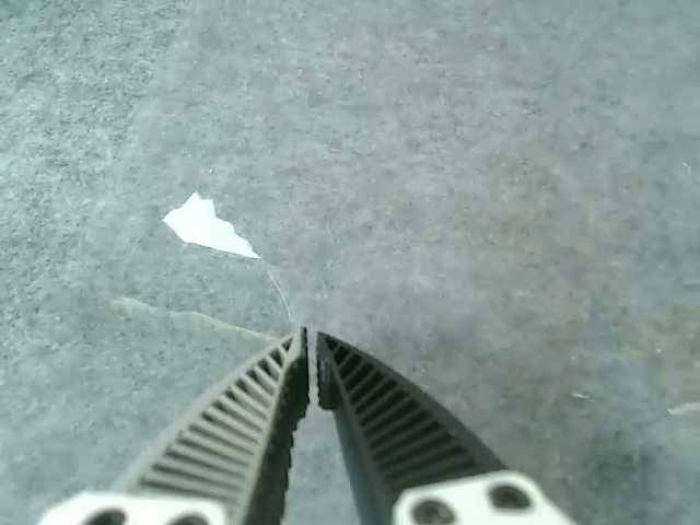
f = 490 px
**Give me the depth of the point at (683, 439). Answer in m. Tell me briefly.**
In this image, the depth of the point at (683, 439) is roughly 0.166 m.

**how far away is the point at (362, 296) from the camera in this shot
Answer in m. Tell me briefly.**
The z-distance from the camera to the point at (362, 296) is 0.191 m.

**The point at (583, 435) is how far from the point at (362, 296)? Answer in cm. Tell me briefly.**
Straight-line distance, the point at (362, 296) to the point at (583, 435): 9.0 cm.

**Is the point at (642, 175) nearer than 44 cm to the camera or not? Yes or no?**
Yes

